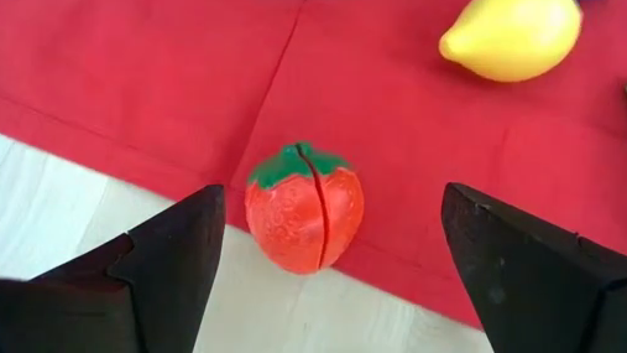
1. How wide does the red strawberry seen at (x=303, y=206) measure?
~0.042 m
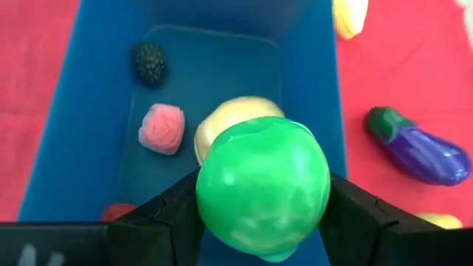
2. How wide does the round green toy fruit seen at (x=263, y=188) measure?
~0.049 m
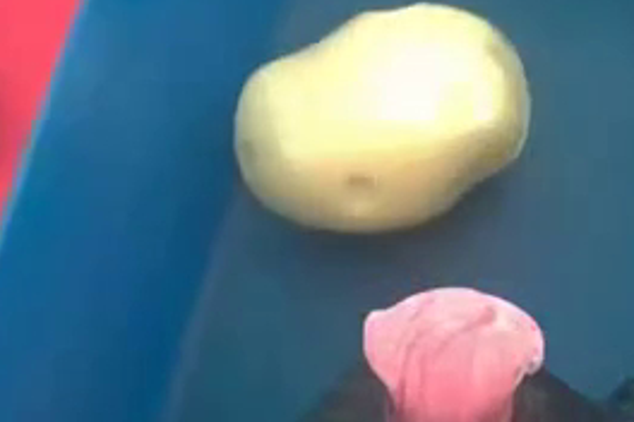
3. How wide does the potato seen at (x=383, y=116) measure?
~0.041 m
